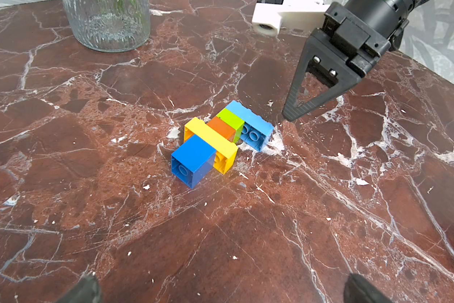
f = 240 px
1. How far off is the lime green brick @ (226, 116) from whoever took this picture in millimeters? Tell me briefly.
297 mm from the camera.
2. How far away along the pointing direction is the short blue brick @ (195, 155) from the gripper fingertips in millimeters? Tell me briefly.
About 164 mm.
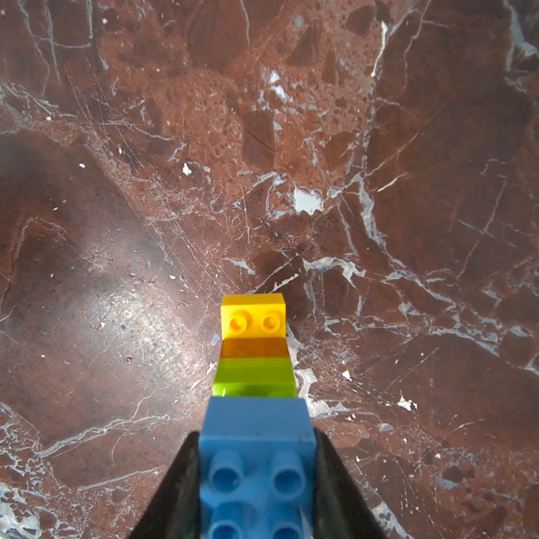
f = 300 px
3. How far off is the small lime green brick @ (247, 377) from whoever took this picture in millimeters? Tell me briefly.
118 mm from the camera.
